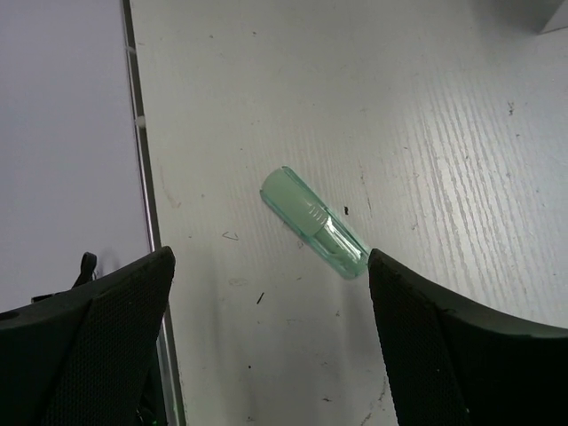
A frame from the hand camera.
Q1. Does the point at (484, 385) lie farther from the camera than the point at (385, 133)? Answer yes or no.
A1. no

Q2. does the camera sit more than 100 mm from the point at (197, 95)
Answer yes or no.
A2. yes

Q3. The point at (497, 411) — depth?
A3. approx. 65 mm

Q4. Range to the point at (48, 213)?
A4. approx. 294 mm

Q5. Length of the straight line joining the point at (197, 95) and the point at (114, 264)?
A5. approx. 147 mm

